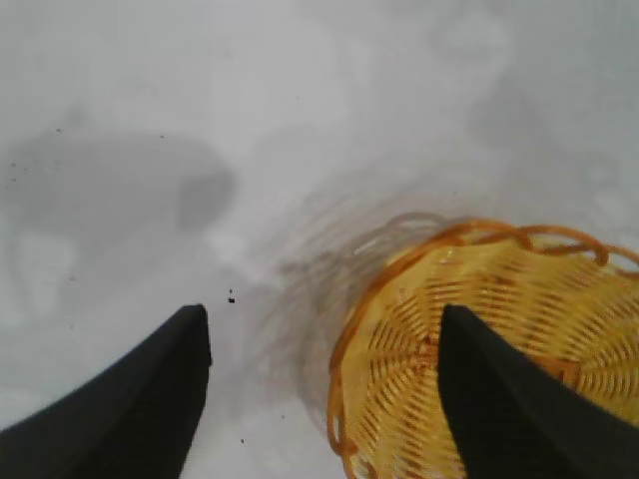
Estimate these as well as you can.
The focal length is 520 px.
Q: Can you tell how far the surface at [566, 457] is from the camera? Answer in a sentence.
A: I'd estimate 6.3 cm.
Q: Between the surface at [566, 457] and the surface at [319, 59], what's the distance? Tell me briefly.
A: Just about 18.8 cm.
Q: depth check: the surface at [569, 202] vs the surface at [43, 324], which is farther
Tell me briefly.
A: The surface at [569, 202], by depth.
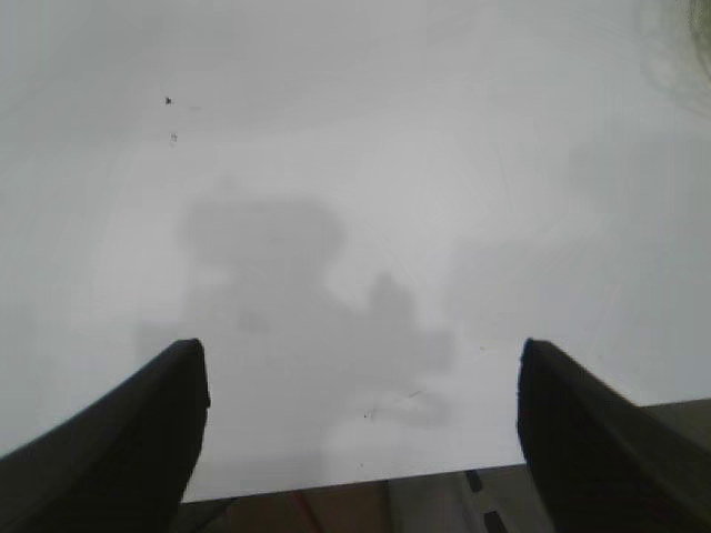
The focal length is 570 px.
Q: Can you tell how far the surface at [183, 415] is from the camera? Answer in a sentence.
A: I'd estimate 10.9 cm.
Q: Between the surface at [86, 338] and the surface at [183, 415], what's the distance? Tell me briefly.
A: Just about 23.6 cm.
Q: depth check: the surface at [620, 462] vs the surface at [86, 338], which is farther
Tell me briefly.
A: The surface at [86, 338], by depth.
